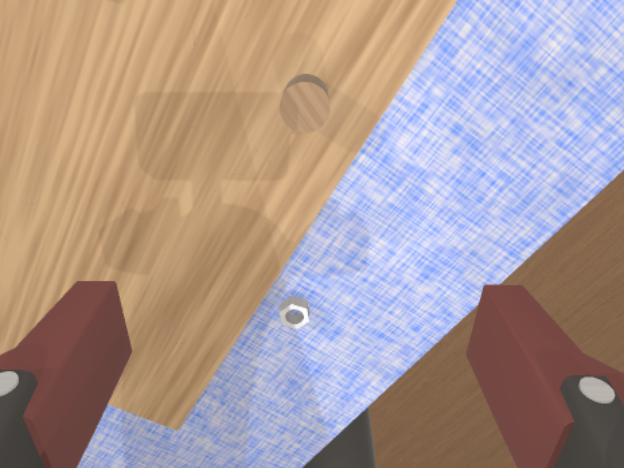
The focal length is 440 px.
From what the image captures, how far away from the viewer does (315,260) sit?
299 millimetres

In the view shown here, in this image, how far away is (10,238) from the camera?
0.29m

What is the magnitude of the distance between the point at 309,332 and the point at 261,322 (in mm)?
37

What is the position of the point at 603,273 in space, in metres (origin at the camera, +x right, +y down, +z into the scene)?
(0.820, 0.112, 1.271)

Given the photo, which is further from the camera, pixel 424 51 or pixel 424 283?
pixel 424 283

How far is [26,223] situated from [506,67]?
30.7cm

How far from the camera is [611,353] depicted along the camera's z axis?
55.36 inches

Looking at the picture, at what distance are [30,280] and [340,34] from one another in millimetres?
265

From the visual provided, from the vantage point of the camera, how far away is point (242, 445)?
0.39 meters

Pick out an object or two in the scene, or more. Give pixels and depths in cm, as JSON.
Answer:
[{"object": "cylinder", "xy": [305, 104], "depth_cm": 22.3}, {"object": "nut", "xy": [295, 319], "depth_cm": 31.6}]

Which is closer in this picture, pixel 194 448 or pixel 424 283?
pixel 424 283

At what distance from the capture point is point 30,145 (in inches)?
10.27

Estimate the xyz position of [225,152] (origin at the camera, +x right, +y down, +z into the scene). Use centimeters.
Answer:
(-5.2, -4.8, 26.2)

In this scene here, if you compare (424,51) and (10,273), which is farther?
(10,273)

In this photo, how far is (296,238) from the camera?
0.29 metres

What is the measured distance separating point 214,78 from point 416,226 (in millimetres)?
152

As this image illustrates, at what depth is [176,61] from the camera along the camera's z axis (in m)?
0.24

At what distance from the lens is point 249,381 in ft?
1.15
